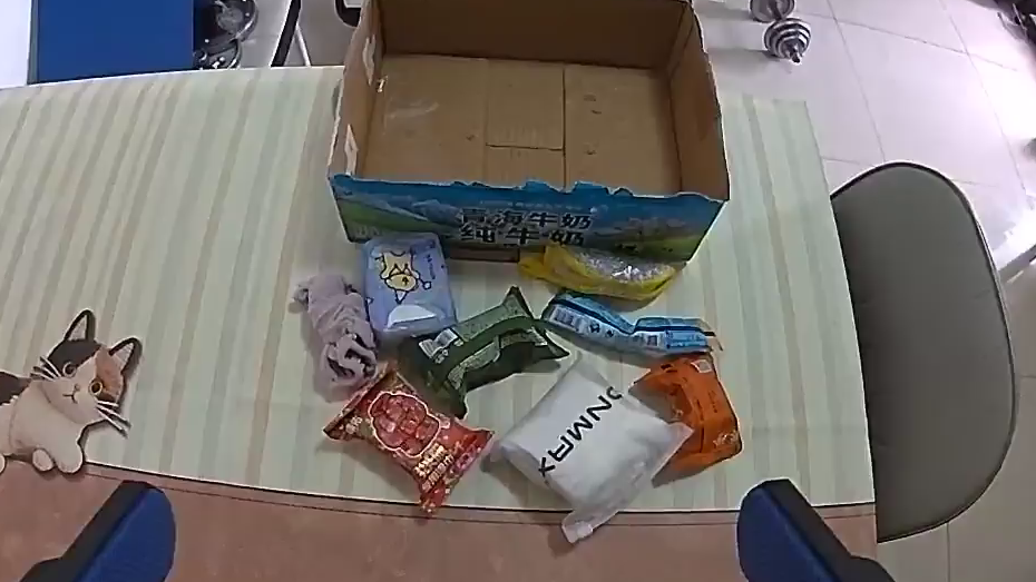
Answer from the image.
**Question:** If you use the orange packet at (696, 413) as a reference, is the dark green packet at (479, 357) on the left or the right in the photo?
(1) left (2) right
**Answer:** 1

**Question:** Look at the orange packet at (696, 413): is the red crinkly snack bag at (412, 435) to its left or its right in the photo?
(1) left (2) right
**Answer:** 1

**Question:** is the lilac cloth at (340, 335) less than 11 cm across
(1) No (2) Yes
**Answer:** 2

